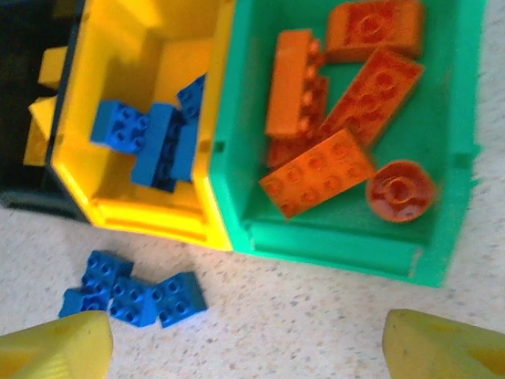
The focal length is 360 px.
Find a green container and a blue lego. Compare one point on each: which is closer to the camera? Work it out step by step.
Green container: at (340, 233), depth ~ 19.2 cm
Blue lego: at (118, 128), depth ~ 25.0 cm
Depths: 19.2 < 25.0
Closer: green container
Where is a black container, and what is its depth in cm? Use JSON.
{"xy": [27, 22], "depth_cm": 31.1}
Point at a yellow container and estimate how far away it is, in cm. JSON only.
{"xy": [155, 29], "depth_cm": 29.5}
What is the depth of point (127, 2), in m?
0.262
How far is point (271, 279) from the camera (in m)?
0.250
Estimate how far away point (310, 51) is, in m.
0.213
